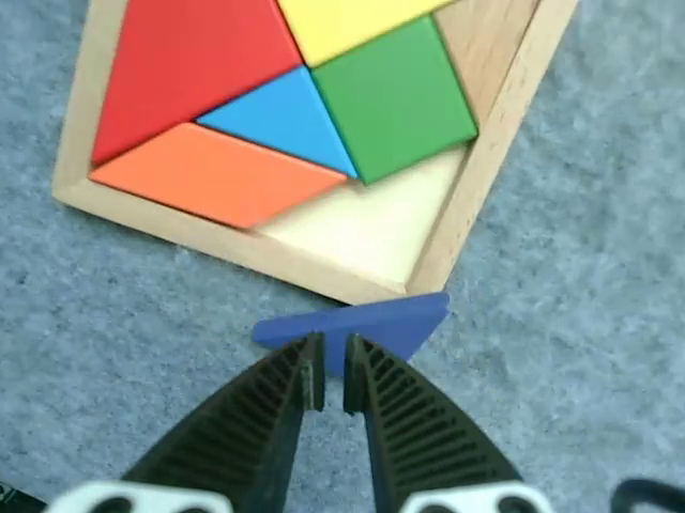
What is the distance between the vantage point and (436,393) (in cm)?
10.2

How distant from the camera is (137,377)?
0.561ft

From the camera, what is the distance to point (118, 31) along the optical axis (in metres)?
0.13

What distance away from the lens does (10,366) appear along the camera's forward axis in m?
0.17

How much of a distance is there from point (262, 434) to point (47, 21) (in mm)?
132

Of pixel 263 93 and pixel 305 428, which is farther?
pixel 305 428

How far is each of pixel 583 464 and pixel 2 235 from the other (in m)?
0.21

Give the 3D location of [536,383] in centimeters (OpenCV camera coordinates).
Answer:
(6.3, 4.4, 16.7)

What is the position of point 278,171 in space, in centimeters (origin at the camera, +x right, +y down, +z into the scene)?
(-2.2, -2.5, 13.9)

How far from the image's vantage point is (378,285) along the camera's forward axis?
154 mm

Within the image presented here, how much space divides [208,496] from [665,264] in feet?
0.49

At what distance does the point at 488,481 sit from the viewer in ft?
0.26

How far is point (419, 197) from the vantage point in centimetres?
14.7

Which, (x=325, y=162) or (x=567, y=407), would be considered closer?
(x=325, y=162)

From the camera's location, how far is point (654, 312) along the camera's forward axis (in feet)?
0.52

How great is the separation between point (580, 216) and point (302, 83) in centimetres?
9.2

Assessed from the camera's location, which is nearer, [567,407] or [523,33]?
[523,33]
